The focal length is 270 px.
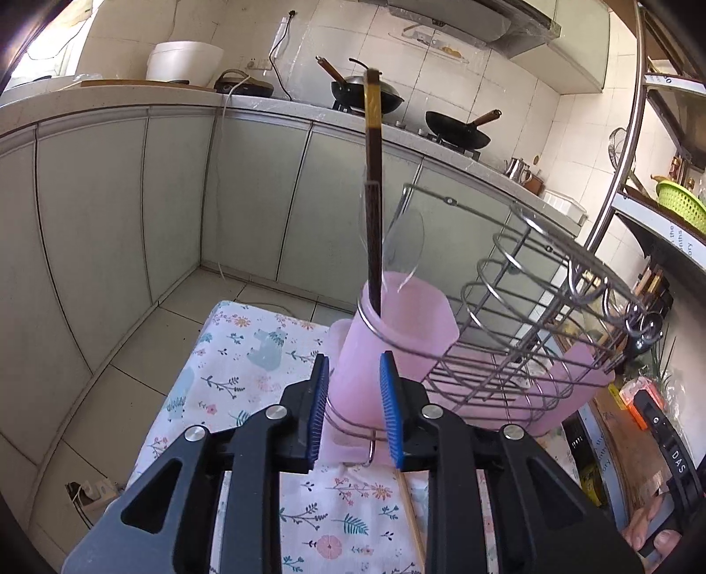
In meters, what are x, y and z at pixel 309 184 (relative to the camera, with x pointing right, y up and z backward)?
(-0.157, 0.376, -0.903)

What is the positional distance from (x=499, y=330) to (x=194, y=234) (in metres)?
1.451

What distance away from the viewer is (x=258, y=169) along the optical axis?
876mm

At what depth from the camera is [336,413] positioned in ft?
0.638

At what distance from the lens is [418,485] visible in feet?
0.685

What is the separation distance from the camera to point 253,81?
0.850 metres

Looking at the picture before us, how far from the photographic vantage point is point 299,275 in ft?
3.630

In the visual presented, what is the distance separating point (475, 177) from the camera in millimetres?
835

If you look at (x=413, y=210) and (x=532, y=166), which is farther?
(x=532, y=166)

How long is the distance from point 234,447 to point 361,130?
921 mm

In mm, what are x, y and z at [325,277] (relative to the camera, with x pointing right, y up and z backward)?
(-115, 56, -1106)

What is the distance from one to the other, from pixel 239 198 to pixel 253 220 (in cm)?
10.6

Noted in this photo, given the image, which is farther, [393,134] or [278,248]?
[278,248]

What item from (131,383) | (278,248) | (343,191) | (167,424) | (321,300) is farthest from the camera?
(321,300)

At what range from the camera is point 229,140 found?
81.3cm

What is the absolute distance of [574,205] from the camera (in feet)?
2.661

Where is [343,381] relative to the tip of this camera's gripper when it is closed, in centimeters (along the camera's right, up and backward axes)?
(-0.6, -2.6, -4.7)

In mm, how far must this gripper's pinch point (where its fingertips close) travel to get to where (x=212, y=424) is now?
168

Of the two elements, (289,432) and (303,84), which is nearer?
(289,432)

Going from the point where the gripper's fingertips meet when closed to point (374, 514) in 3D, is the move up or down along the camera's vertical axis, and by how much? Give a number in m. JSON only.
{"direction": "down", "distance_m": 0.159}

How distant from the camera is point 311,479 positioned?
194 mm

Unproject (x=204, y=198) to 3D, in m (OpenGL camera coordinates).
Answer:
(-0.604, 0.376, -0.939)

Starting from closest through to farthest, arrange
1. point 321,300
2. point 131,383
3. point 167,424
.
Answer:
point 167,424 < point 131,383 < point 321,300

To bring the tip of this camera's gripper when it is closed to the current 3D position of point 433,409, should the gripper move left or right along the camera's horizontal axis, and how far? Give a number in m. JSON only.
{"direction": "right", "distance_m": 0.026}

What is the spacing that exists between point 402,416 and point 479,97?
163.0cm

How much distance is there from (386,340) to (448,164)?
87.5 centimetres

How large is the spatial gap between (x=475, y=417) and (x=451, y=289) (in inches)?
35.12
